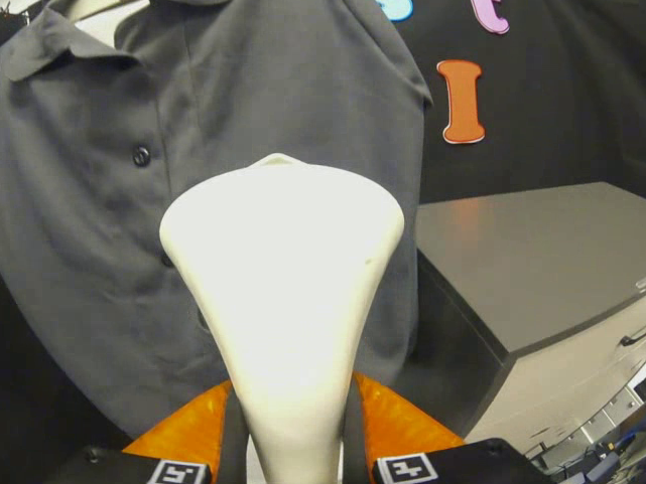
* **camera-to-surface at (310, 448) distance:** 9.8cm
* **the surface at (450, 15) observed depth:** 51.5cm
* **the surface at (516, 78) z distance from camera:** 61.0cm
* **the surface at (287, 440) depth estimate:** 9.8cm
* **depth at the surface at (431, 188):** 74.8cm
* **the surface at (447, 72) depth:** 61.3cm
